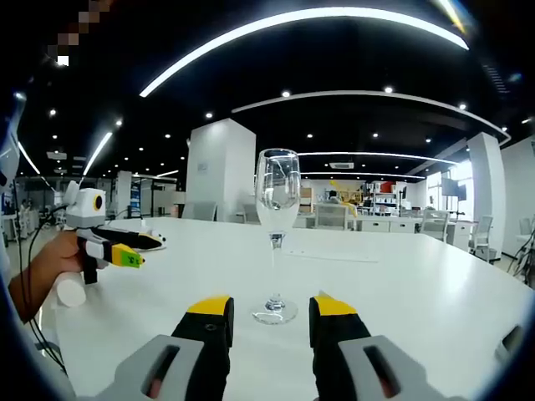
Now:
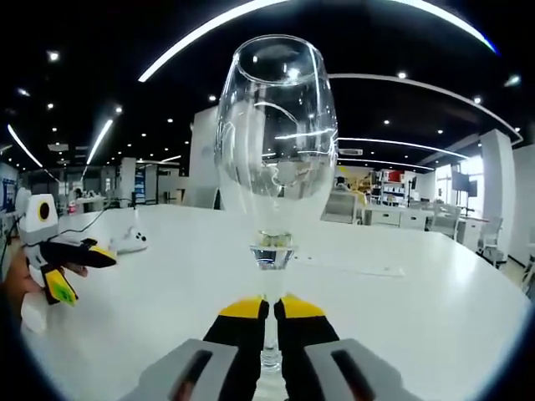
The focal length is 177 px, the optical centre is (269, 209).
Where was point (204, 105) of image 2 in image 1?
[201, 122]
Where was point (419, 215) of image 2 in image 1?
[408, 222]
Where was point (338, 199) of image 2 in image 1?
[329, 211]
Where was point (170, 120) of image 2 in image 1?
[167, 136]
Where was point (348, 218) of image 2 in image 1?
[339, 228]
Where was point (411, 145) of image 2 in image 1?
[401, 156]
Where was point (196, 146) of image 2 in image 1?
[192, 162]
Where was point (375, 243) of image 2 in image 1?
[360, 243]
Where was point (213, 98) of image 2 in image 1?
[210, 115]
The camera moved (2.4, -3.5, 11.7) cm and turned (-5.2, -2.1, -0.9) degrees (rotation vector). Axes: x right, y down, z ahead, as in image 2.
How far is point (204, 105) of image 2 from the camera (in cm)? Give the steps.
In image 1: (201, 122)
Lens distortion: too large to triangulate
Estimated depth ~ 303.3 cm
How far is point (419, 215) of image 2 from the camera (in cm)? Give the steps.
In image 1: (408, 222)
Lens distortion: too large to triangulate
Estimated depth ~ 147.7 cm
